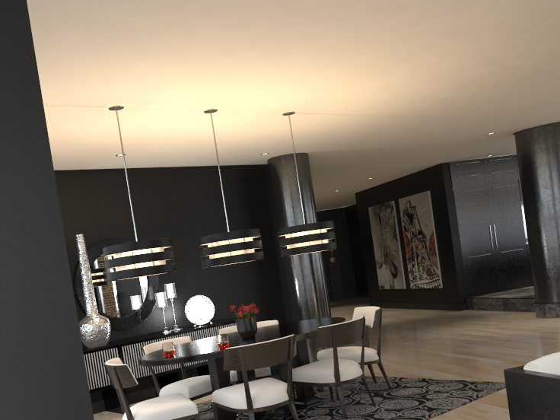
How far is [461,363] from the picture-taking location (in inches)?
285

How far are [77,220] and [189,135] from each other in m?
1.77

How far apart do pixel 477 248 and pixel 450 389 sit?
7090 millimetres

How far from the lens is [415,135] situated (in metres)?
9.04

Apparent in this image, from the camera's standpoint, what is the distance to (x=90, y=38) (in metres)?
3.81

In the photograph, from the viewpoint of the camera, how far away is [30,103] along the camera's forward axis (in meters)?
1.94

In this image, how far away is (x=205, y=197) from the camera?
867 centimetres

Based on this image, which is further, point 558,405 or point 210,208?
point 210,208

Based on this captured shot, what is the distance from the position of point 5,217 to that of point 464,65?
4709 mm

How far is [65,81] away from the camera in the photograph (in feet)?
14.7

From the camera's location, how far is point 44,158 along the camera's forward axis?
6.35 ft

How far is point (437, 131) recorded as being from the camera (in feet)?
29.3

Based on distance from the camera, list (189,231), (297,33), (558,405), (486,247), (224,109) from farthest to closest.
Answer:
(486,247), (189,231), (224,109), (297,33), (558,405)

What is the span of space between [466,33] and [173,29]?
84.5 inches

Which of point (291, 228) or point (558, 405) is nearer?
point (558, 405)

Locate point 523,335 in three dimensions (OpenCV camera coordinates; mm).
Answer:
(3097, 1598, 8602)

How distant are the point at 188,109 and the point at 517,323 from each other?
20.6 ft

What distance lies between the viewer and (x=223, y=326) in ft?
25.5

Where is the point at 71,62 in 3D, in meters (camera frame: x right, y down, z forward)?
(-1.25, -0.88, 4.14)

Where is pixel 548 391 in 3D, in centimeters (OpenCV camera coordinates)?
(109, 74, 272)

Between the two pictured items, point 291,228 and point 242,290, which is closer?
point 291,228

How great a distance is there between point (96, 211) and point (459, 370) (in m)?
4.33

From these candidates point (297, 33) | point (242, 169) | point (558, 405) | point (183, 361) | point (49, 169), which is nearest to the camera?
point (49, 169)
